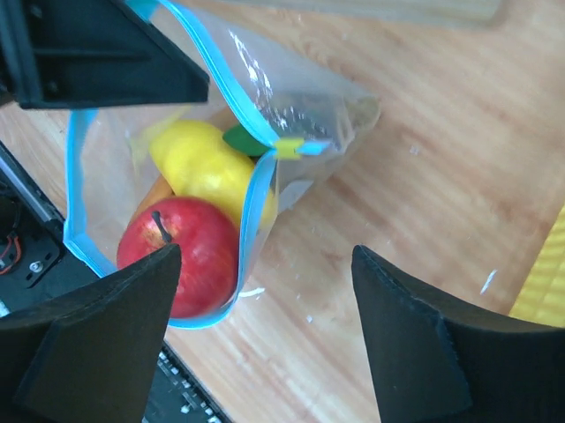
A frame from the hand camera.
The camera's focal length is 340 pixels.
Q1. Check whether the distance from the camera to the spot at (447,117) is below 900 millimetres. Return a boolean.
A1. true

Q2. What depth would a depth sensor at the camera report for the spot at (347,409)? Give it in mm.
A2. 349 millimetres

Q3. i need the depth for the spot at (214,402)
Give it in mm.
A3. 376 millimetres

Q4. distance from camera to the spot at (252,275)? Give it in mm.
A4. 389 millimetres

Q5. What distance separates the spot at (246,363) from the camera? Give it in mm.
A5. 374 millimetres

